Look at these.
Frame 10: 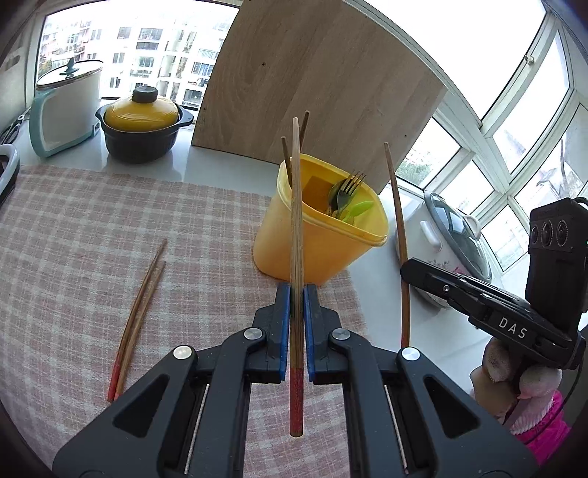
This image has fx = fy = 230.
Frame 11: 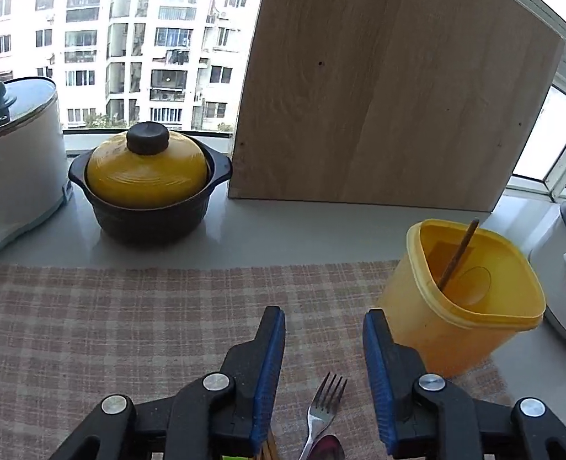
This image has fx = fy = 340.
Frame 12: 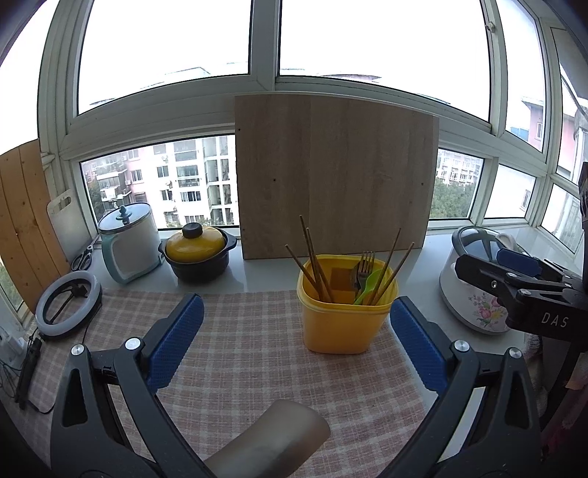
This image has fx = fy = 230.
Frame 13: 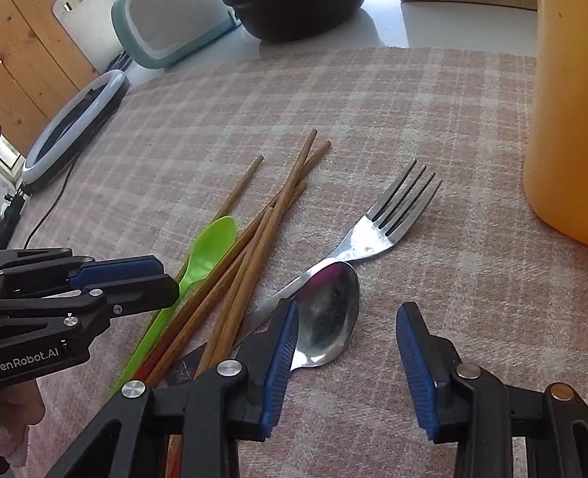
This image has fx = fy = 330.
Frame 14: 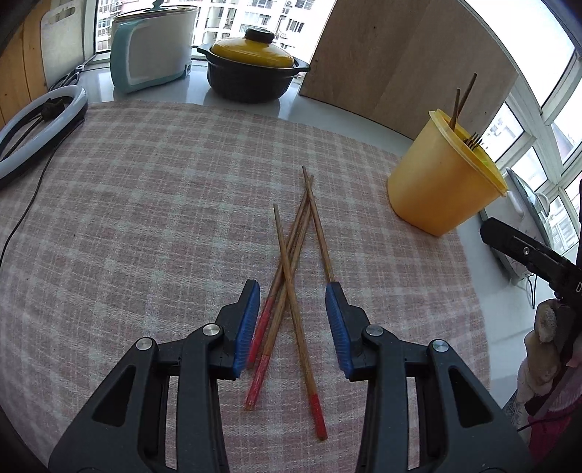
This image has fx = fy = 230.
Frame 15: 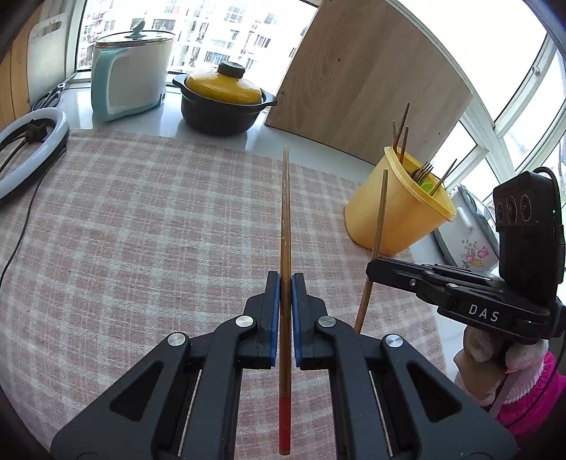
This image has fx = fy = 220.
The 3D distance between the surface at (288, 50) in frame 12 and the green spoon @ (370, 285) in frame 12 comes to 60 cm.
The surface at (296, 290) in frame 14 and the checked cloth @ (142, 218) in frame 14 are 16 cm apart.
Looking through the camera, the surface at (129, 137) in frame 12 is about 45 cm away.
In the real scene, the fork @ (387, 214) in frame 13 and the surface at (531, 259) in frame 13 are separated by 8 cm, point to point.
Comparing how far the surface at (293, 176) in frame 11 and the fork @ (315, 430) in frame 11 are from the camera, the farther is the surface at (293, 176) in frame 11.
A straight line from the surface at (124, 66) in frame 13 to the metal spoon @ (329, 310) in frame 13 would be 67 cm long.
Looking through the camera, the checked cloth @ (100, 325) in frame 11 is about 30 cm away.
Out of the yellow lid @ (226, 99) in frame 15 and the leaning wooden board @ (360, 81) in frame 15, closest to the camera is the yellow lid.
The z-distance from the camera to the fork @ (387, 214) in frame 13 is 16 cm.
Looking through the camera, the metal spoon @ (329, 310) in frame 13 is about 14 cm away.
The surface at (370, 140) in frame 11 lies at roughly 47 cm from the camera.
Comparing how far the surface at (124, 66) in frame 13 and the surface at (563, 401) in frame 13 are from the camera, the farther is the surface at (124, 66) in frame 13.
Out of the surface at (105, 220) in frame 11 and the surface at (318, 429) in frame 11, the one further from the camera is the surface at (105, 220) in frame 11.
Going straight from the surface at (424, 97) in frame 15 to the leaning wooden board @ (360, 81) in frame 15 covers 21 cm.
